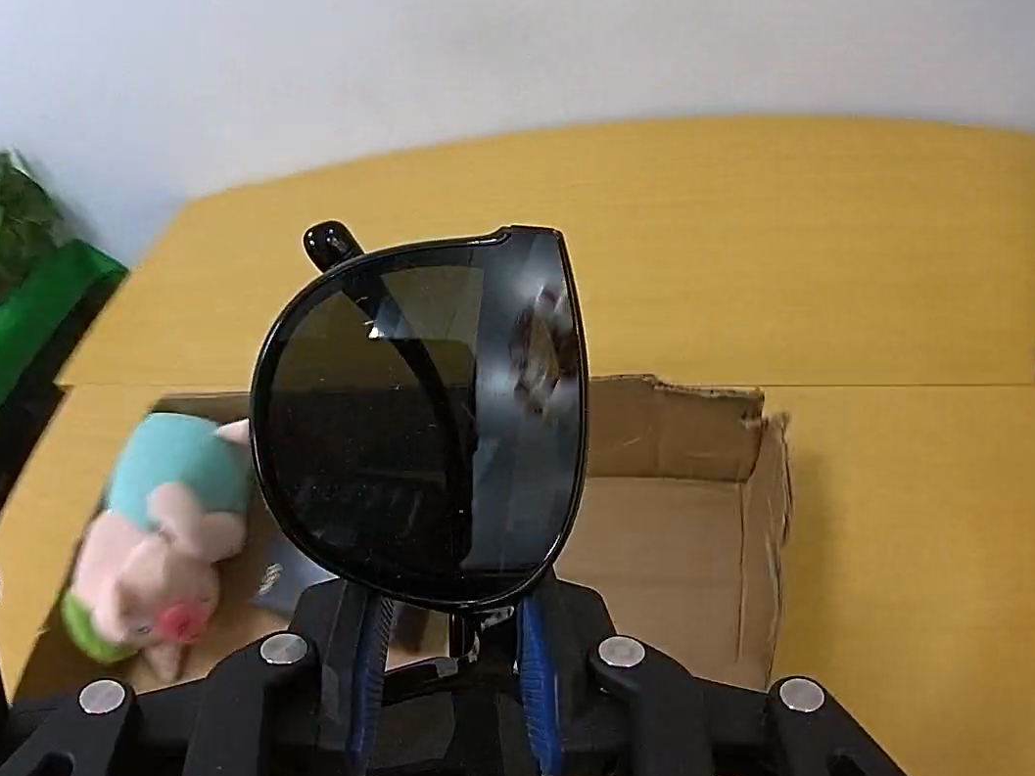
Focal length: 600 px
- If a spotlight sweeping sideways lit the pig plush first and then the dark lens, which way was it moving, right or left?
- Right
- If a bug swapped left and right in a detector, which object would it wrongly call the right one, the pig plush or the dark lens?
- The pig plush
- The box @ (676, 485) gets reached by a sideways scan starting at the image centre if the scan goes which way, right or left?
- Right
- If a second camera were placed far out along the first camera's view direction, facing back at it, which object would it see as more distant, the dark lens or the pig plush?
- The dark lens
